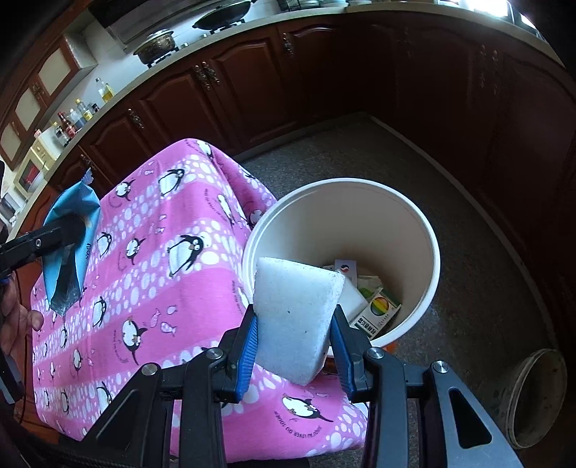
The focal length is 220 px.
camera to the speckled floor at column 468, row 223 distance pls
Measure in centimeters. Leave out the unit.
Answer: 68.2
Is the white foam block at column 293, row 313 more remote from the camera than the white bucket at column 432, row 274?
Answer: no
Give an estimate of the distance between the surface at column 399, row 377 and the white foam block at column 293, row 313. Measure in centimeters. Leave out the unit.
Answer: 5.6
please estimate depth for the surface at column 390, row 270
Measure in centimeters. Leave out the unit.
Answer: 40.4
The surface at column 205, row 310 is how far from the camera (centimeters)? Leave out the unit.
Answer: 18.9
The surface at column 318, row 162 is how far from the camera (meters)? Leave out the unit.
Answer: 1.093
